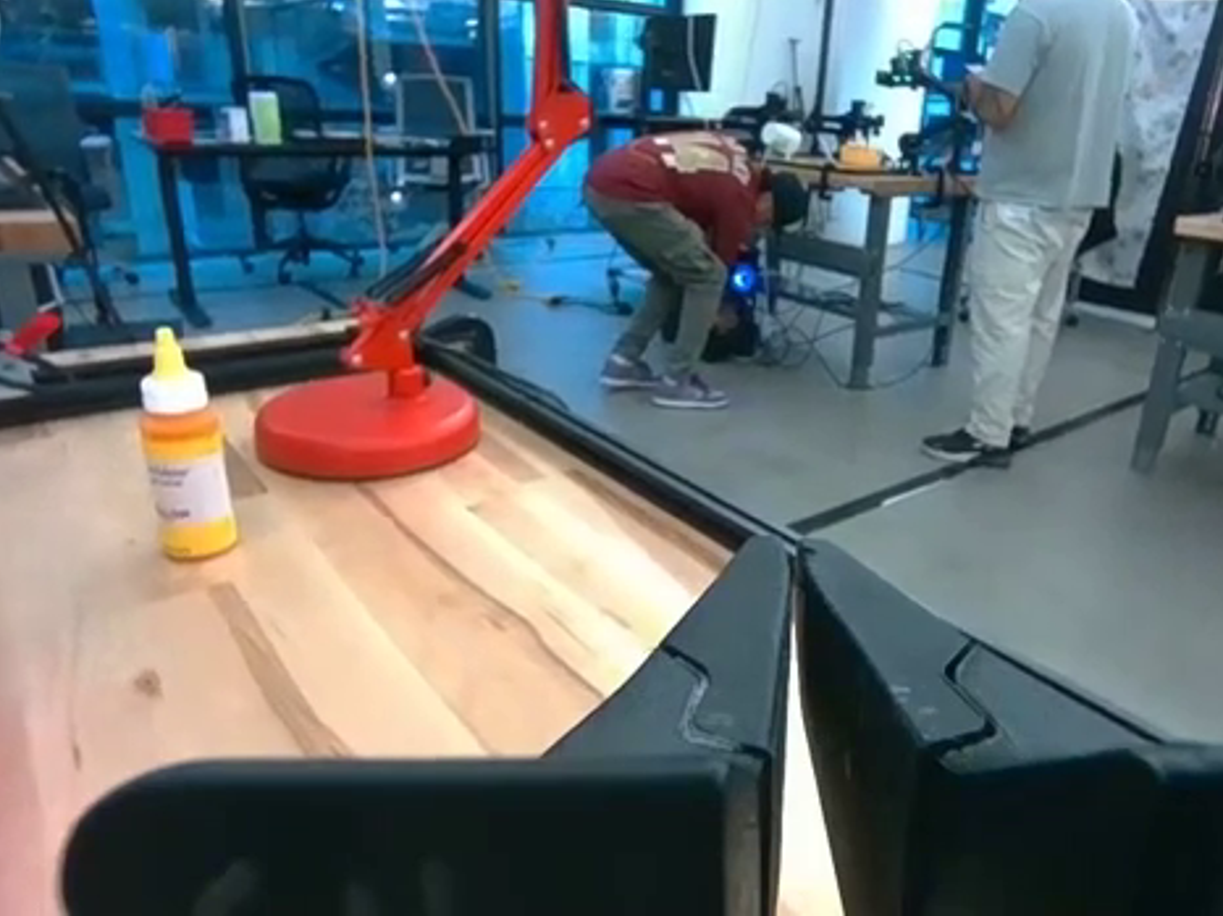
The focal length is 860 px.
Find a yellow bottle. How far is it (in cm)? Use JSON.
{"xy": [179, 421], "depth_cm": 42.4}
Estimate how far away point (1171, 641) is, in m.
1.73
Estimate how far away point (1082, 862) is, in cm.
3.9
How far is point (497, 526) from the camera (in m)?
0.50
